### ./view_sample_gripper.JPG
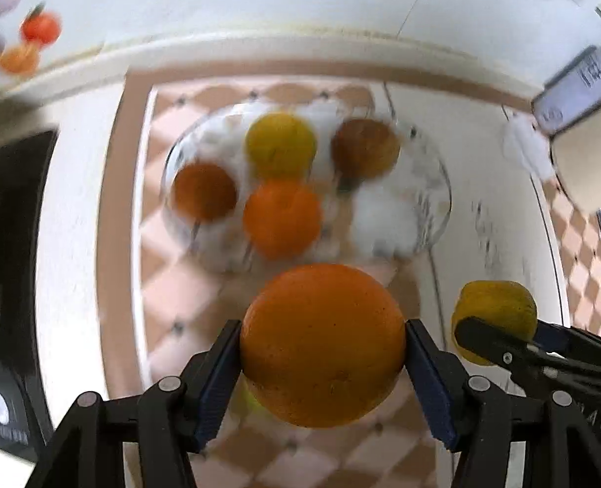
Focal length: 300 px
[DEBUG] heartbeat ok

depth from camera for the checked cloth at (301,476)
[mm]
It's 235 mm away.
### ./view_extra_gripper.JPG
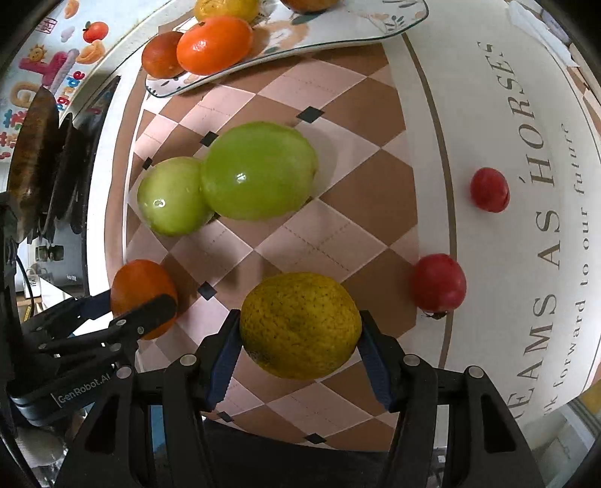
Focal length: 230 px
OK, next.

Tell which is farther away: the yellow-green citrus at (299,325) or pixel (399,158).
I'd go with pixel (399,158).
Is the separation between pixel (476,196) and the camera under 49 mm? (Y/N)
N
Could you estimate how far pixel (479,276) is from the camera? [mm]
About 110 mm from the camera.
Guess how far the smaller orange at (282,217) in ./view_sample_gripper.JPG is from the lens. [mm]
I'd estimate 232 mm.
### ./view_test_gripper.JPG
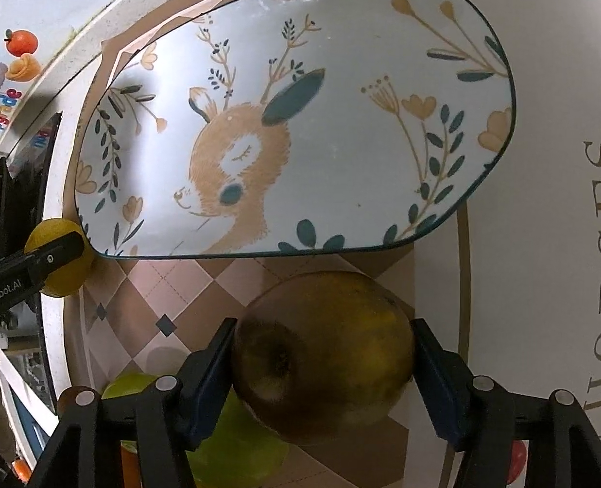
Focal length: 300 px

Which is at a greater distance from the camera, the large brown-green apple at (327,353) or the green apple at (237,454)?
Farther: the green apple
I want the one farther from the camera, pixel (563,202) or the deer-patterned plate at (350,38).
That would be the deer-patterned plate at (350,38).
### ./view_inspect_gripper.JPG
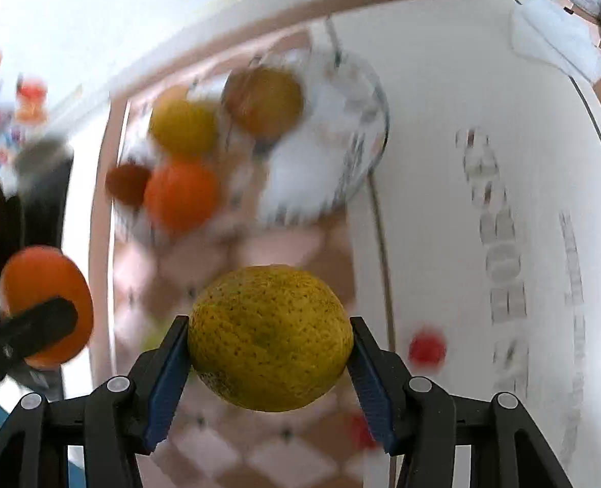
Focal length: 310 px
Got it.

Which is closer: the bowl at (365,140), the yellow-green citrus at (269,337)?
The nearer one is the yellow-green citrus.
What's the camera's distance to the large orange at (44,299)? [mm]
Estimated at 104 mm.
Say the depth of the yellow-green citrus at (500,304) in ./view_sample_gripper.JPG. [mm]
Approximately 146 mm.
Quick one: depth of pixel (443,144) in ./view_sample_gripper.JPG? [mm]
Looks like 351 mm.
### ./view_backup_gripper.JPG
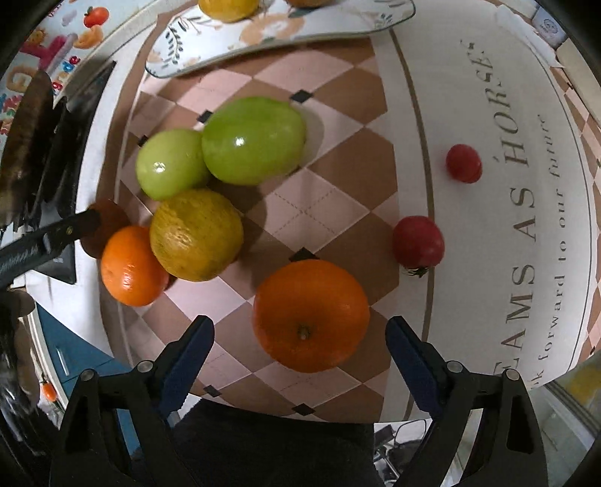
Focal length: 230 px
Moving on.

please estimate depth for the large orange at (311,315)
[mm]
Looks like 107 mm.
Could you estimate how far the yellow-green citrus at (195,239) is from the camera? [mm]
109 mm.
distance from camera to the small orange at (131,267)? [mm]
Its depth is about 132 mm.
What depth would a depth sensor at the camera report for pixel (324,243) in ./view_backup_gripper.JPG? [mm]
Roughly 148 mm from the viewpoint.
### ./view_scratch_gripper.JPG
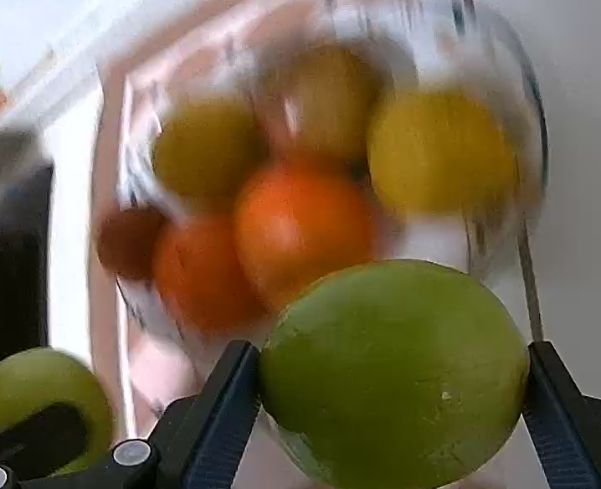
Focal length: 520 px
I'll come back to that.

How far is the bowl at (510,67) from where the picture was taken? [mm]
Somewhere near 196 mm.
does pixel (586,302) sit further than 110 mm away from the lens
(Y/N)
Y
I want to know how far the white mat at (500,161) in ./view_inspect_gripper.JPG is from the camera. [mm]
Approximately 201 mm.
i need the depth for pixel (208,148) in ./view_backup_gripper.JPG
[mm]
I'd say 111 mm.
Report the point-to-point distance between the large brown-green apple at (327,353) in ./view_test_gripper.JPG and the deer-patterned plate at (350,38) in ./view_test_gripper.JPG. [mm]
Somewhere around 151 mm.
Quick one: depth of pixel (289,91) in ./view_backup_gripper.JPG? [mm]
Pixel (289,91) in ./view_backup_gripper.JPG sits about 146 mm away.
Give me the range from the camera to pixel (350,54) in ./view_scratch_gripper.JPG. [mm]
It's roughly 214 mm from the lens.
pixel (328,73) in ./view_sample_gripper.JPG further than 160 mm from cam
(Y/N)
Y
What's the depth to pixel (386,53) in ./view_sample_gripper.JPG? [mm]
It's about 337 mm away.
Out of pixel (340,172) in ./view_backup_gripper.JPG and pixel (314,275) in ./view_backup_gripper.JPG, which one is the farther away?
Pixel (340,172) in ./view_backup_gripper.JPG, it's more distant.
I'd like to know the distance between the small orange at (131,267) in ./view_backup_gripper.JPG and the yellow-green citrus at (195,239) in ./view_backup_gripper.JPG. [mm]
Looks like 71 mm.
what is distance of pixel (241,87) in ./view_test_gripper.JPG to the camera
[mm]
Roughly 156 mm.
